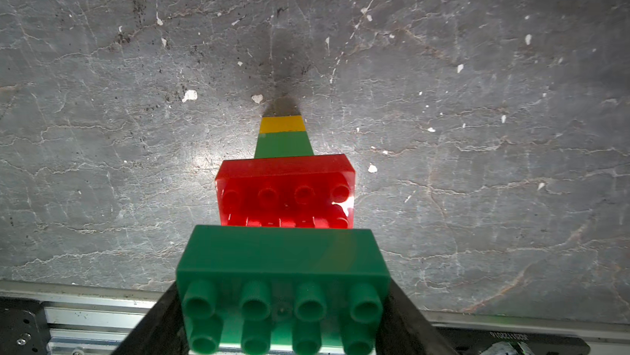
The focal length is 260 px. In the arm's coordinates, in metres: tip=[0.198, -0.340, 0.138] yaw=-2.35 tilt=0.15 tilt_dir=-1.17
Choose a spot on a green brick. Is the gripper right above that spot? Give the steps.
Green brick: at (292, 287)
Where the gripper would land: (283, 293)
Gap right in the image ~ 0.002 m
Gap up in the image ~ 0.018 m
Image right, in the arm's axes = (cos(yaw), sin(yaw)) = (cos(-2.35), sin(-2.35)) = (-0.703, -0.711)
Image up, in the arm's axes = (-sin(yaw), cos(yaw)) = (0.711, -0.703)
Move = gap right * image right + gap up * image up = 0.002 * (-0.703, -0.711) + 0.018 * (0.711, -0.703) = (0.011, -0.014) m
Target = tip + move = (0.198, -0.340) + (0.011, -0.014) = (0.209, -0.354) m
Distance to move = sqrt(0.011**2 + (-0.014)**2) = 0.018 m
Lined up (within 0.02 m)? 0.018 < 0.02, so yes
